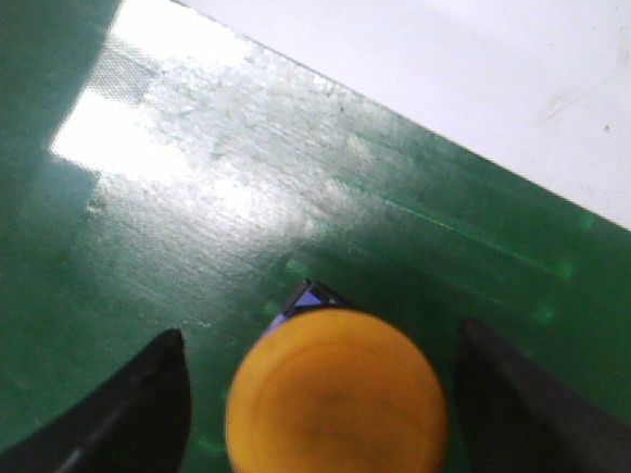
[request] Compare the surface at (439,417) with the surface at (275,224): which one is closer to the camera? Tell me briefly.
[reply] The surface at (439,417) is the nearer one.
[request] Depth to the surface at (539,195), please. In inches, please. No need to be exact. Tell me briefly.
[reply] Approximately 7 inches.
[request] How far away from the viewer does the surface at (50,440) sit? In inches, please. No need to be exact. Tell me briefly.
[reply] Looks like 3 inches.
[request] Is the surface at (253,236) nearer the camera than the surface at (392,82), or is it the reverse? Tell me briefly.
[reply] the surface at (253,236)
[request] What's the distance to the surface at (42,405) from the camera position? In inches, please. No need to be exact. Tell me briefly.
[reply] The surface at (42,405) sits about 6 inches away.
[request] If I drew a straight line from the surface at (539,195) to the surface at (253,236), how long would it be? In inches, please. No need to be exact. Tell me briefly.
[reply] Close to 3 inches.
